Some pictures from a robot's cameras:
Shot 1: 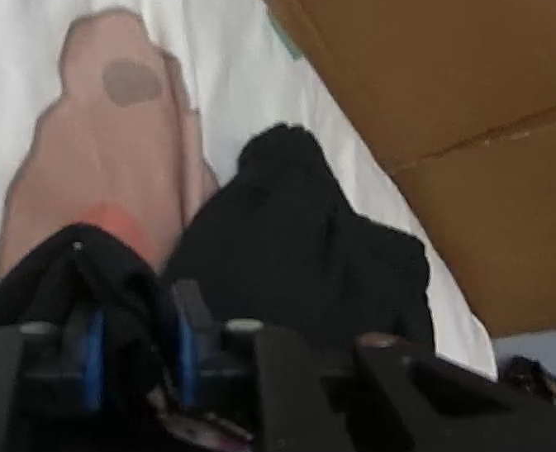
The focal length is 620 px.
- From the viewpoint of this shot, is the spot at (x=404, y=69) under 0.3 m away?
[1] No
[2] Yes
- 1
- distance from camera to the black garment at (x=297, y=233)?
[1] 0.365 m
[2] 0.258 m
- 2
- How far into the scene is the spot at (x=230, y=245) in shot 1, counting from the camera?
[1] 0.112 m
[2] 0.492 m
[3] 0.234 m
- 3
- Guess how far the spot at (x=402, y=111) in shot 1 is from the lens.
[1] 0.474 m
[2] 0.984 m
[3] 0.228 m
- 1
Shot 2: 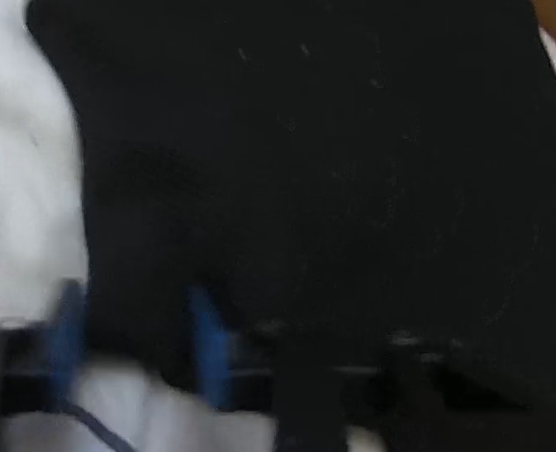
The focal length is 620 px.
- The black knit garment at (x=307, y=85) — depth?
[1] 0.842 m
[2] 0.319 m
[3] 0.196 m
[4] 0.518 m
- 3
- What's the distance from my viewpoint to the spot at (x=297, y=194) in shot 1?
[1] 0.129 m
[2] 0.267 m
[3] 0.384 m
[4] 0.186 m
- 2
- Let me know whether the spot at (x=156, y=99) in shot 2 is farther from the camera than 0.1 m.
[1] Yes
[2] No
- 1
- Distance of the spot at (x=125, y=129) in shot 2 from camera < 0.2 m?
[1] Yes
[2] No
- 1
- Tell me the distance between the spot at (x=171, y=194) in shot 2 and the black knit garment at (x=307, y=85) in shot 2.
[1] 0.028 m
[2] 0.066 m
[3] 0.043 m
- 2
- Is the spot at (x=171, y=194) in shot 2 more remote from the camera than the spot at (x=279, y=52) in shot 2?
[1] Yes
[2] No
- 2
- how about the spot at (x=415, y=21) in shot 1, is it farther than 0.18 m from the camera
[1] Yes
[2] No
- 1
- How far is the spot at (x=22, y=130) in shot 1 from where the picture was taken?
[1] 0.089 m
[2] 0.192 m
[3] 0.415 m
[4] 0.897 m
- 2
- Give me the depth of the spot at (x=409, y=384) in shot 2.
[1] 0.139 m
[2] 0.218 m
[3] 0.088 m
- 3
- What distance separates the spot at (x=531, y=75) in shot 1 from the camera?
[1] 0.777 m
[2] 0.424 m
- 2
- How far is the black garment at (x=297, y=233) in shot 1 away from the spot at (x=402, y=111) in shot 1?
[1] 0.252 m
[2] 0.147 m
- 1
